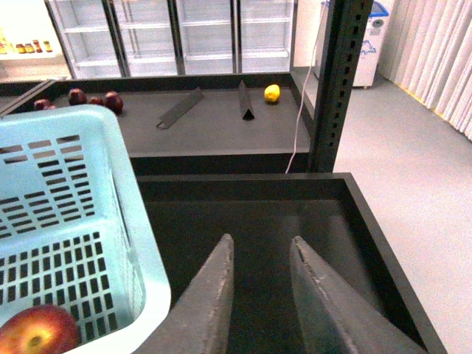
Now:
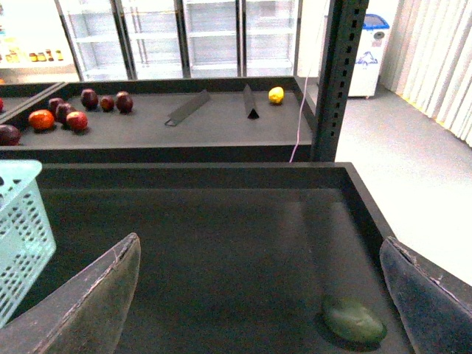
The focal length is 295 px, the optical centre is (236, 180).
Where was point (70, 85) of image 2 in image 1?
[57, 84]
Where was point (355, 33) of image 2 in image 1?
[356, 41]
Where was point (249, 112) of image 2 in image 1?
[244, 113]
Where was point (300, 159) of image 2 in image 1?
[298, 167]
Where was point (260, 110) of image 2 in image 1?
[256, 110]
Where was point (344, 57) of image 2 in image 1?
[345, 65]
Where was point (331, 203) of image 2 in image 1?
[330, 215]
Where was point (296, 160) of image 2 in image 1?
[293, 169]
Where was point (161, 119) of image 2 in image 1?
[153, 122]
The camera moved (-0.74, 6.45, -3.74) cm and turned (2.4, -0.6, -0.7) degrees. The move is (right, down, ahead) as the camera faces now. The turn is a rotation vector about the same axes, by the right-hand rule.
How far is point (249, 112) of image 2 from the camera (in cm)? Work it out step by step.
Same point in image 1: (244, 113)
Lens distortion: small
Without the rotation = (244, 113) rotated by (-2.4, 0.6, 0.7) degrees = (248, 126)
Parallax in y = 126 − 112 = 14 px
Pixels from centre = 126 − 180 = -54 px
Depth = (focal length × move down − pixels from centre × move ahead) / parallax = (295 × 6.45 − (-54) × (-3.74)) / 14 = (1902.75 − 201.96) / 14 = 1700.79 / 14 = 121.5 cm
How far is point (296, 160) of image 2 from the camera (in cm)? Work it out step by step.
Same point in image 1: (293, 169)
Lens distortion: small
Without the rotation = (293, 169) rotated by (-2.4, 0.6, 0.7) degrees = (296, 182)
Parallax in y = 182 − 160 = 22 px
Pixels from centre = 182 − 180 = 2 px
Depth = (focal length × move down − pixels from centre × move ahead) / parallax = (295 × 6.45 − 2 × (-3.74)) / 22 = (1902.75 − (-7.48)) / 22 = 1910.23 / 22 = 86.8 cm
